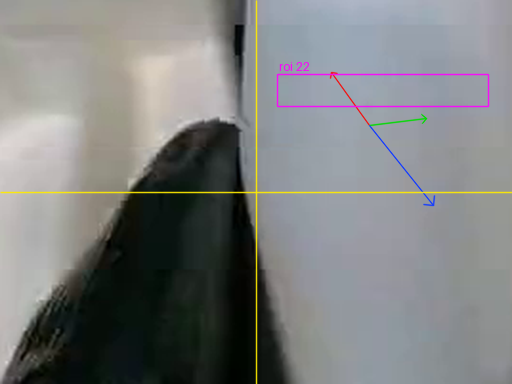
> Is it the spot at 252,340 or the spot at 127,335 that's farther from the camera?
spot at 252,340
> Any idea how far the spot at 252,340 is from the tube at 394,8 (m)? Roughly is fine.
0.04
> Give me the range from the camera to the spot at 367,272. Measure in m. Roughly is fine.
0.09
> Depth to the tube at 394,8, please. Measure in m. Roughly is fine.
0.08
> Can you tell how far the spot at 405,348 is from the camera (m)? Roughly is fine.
0.09
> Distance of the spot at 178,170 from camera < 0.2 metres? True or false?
True
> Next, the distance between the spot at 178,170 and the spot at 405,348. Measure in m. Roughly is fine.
0.03
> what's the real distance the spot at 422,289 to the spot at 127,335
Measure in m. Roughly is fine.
0.03
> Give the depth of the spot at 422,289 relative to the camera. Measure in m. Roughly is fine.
0.09
